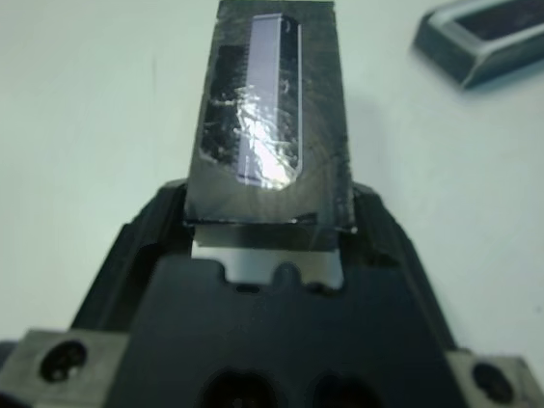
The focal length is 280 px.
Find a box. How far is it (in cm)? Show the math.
Pixel: (271, 175)
Edge pixels: (197, 123), (345, 126)
Apparent span = sqrt((345 - 197)^2 + (126 - 123)^2) = 148 px
Real span: about 5.0 cm
Depth = focal length * real span / apparent span = 280 * 5.0 / 148 = 9.5 cm
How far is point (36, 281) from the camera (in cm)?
14.5
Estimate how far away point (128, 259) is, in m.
0.071
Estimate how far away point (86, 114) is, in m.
0.184
